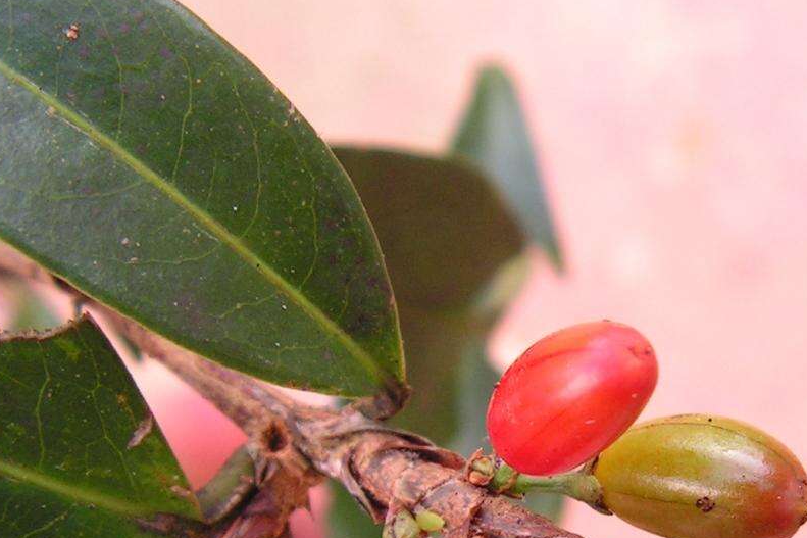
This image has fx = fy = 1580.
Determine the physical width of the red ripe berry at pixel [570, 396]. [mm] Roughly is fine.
7 mm
